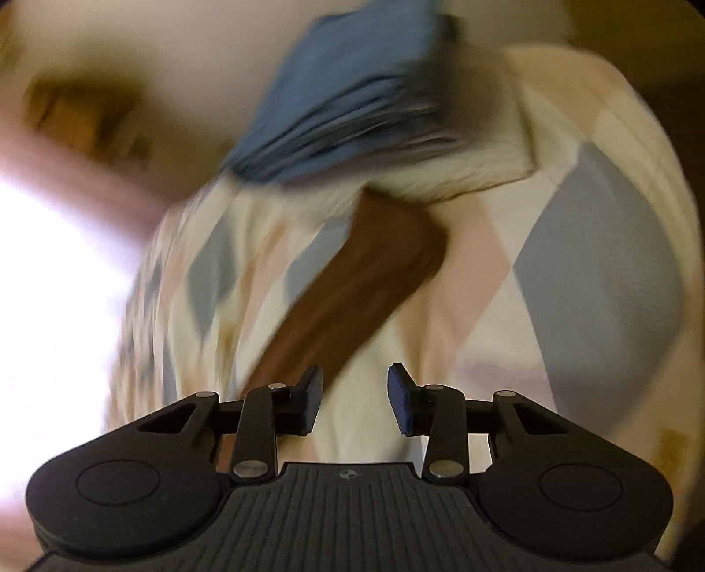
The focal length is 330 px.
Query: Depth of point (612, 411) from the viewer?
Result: about 14cm
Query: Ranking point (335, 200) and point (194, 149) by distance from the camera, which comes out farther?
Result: point (194, 149)
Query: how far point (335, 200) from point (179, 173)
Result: about 185cm
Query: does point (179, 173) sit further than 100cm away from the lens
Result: yes
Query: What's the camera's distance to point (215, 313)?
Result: about 52cm
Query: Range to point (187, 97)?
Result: about 141cm
